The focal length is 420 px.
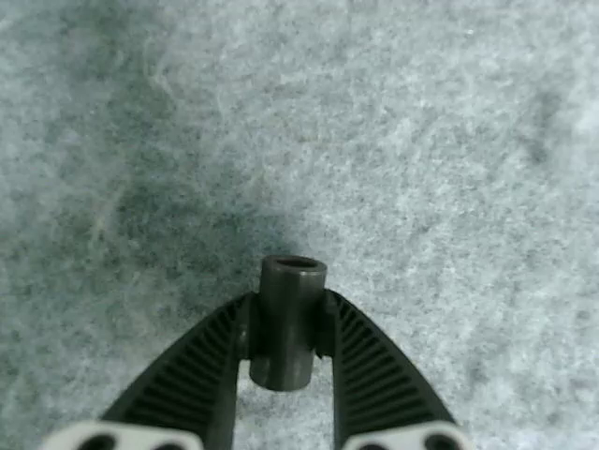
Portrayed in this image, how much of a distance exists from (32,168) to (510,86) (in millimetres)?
168

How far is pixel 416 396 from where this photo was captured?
0.280 ft

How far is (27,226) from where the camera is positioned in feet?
0.476

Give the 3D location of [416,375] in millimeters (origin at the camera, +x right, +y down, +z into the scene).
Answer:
(22, 32, 91)

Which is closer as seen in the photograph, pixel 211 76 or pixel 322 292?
pixel 322 292

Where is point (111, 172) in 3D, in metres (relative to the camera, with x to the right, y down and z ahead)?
(-0.069, -0.018, 0.146)

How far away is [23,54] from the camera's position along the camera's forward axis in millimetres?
149

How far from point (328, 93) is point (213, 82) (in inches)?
1.57

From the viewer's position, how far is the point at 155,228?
14.5 cm

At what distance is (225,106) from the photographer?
147mm

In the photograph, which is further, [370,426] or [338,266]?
[338,266]

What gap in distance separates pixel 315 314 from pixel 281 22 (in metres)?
0.102

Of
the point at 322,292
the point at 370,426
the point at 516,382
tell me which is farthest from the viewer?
the point at 516,382

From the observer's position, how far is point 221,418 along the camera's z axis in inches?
3.31

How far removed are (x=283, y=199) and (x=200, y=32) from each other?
0.215 ft

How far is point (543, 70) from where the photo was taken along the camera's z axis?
0.484 ft

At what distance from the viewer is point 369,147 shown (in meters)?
0.146
